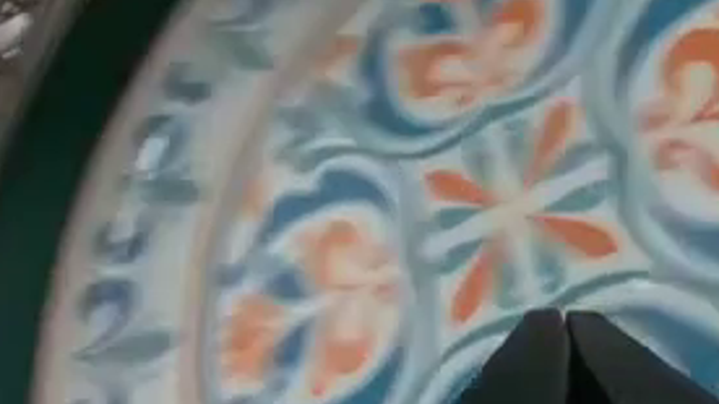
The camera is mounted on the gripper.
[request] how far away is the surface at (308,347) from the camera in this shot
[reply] Around 17 cm.
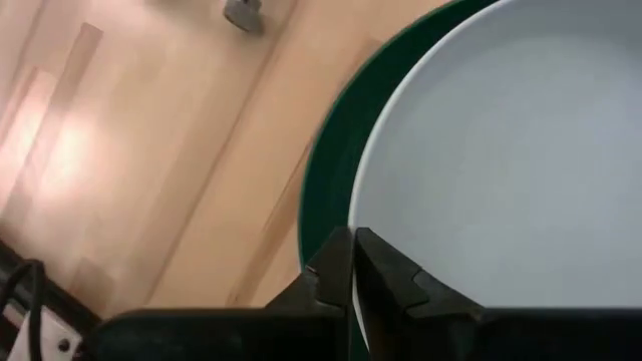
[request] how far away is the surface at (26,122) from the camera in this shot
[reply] Around 27 cm.
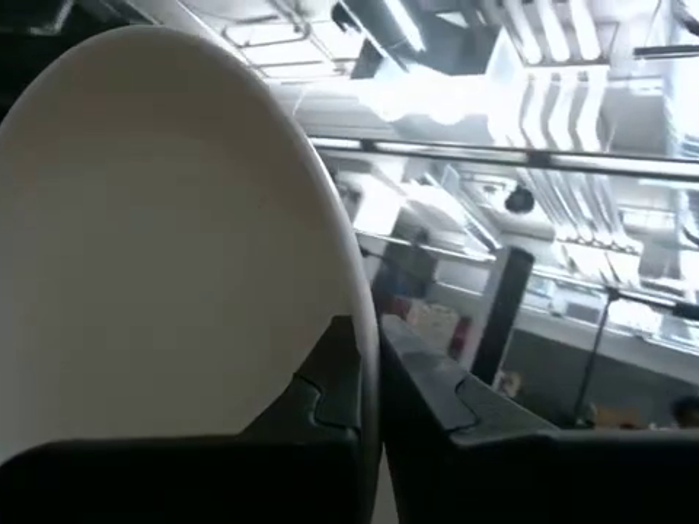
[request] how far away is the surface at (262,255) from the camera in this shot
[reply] Around 13 cm.
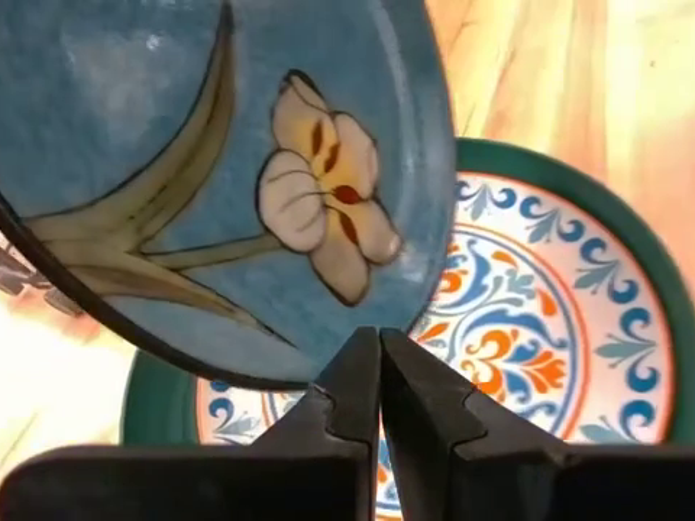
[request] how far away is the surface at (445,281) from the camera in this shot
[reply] Around 25 cm.
